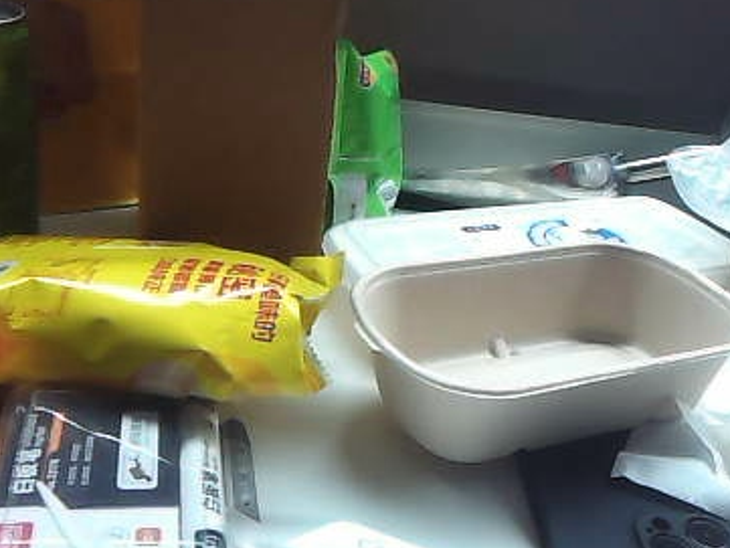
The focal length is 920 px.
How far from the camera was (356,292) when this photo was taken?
1.340ft

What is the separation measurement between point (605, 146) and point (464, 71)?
0.12 metres

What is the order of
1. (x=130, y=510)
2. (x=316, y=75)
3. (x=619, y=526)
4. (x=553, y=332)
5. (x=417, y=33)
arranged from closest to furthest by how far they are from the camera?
1. (x=130, y=510)
2. (x=619, y=526)
3. (x=316, y=75)
4. (x=553, y=332)
5. (x=417, y=33)

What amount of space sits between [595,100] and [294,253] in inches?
13.87

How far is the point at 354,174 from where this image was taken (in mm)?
557

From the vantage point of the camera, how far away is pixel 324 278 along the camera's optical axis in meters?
0.43

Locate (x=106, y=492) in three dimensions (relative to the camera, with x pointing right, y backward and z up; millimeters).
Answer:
(-87, -318, -73)

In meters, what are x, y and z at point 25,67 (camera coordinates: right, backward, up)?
(-0.173, -0.474, 0.106)

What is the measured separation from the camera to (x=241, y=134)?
0.44m

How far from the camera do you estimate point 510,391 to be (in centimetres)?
35.3

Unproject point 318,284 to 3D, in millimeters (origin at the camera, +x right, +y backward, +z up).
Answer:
(-21, -411, -4)

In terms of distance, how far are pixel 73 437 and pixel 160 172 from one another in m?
0.15

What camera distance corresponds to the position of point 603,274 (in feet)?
1.59

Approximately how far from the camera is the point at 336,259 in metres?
0.45

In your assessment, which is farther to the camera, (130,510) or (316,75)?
(316,75)

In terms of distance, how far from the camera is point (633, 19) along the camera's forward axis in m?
0.68

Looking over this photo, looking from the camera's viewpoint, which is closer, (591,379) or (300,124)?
(591,379)

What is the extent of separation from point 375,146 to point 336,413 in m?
0.20

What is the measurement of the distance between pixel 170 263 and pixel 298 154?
89mm

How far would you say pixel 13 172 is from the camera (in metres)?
0.49

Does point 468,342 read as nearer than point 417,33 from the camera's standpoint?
Yes

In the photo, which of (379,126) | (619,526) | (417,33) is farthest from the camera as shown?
(417,33)

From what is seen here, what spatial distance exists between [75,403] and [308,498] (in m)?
0.10
